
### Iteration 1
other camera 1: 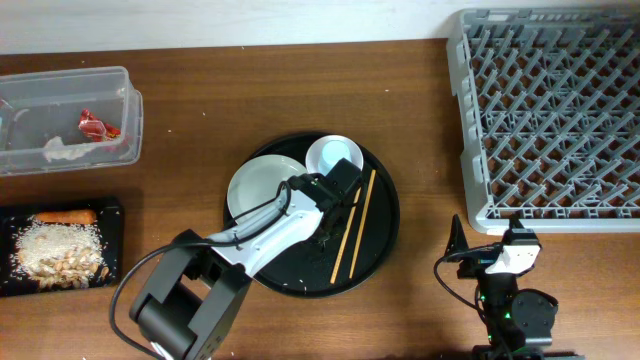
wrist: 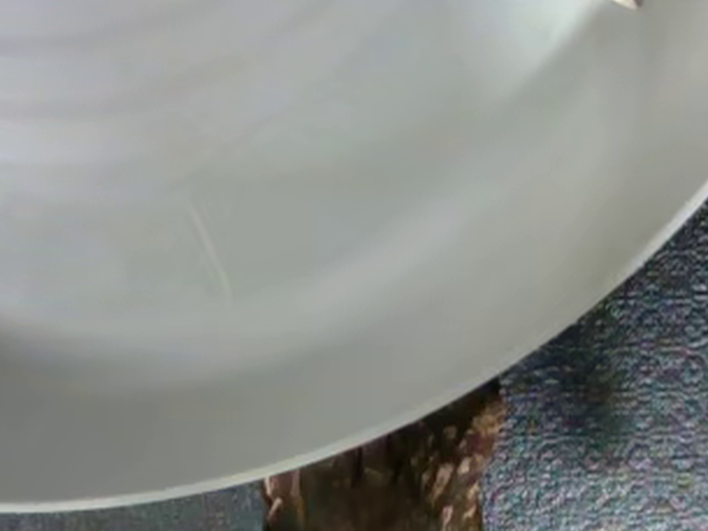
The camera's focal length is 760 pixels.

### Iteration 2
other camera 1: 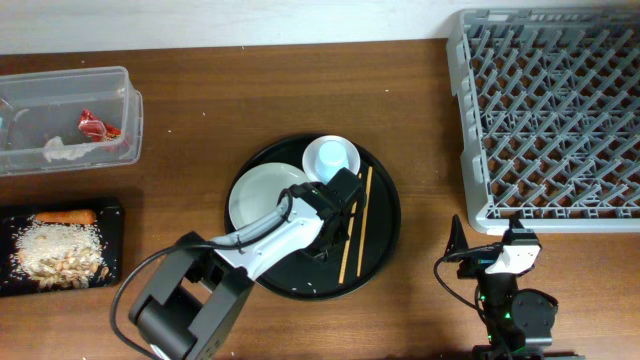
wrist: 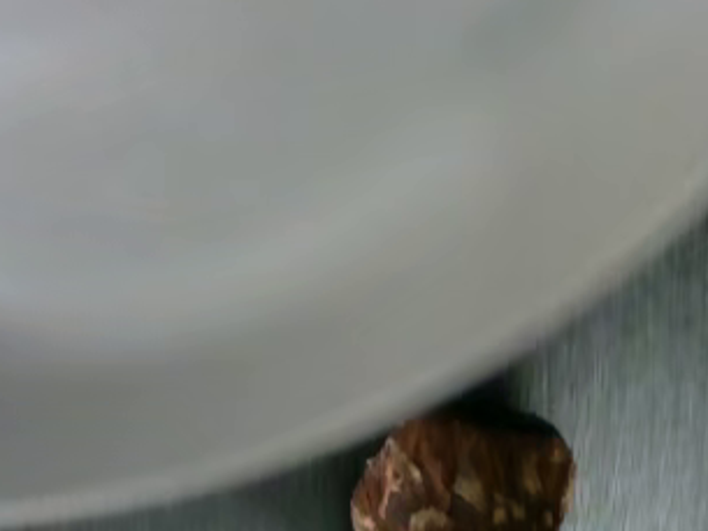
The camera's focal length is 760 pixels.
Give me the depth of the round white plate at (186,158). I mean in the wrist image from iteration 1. 4.0 in
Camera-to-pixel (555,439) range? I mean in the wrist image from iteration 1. 4.1 in
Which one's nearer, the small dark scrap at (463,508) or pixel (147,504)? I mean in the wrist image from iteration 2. The small dark scrap at (463,508)
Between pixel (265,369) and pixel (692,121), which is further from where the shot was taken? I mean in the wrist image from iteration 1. Pixel (265,369)
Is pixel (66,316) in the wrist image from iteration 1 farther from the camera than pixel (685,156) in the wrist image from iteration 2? Yes
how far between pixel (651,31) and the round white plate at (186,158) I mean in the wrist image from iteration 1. 2.3 in
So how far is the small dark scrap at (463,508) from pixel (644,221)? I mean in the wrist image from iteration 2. 1.4 in
